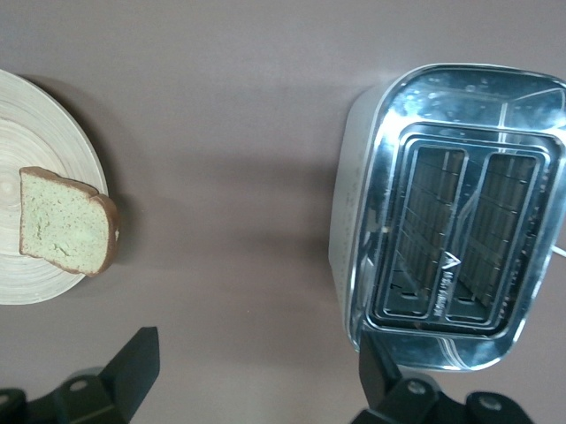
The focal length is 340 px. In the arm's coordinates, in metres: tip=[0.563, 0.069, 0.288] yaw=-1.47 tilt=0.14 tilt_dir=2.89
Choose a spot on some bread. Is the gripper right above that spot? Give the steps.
Bread: pixel (69, 221)
Going straight down, the gripper lands at: (285, 204)
Offset right in the image ≈ -0.262 m
Offset up in the image ≈ -0.009 m
Image right, in the arm's axes = (cos(yaw), sin(yaw)) = (cos(-1.47), sin(-1.47)) = (0.101, -0.995)
Image up, in the arm's axes = (-sin(yaw), cos(yaw)) = (0.995, 0.101)
Move = offset right × image right + offset up × image up = -0.262 × (0.101, -0.995) + (-0.009) × (0.995, 0.101) = (-0.035, 0.260) m
Goal = tip + move = (0.563, 0.069) + (-0.035, 0.260) = (0.528, 0.329) m
Distance to move = √((-0.035)² + 0.260²) = 0.262 m
Lined up (within 0.02 m)? 0.262 ≥ 0.02, so no
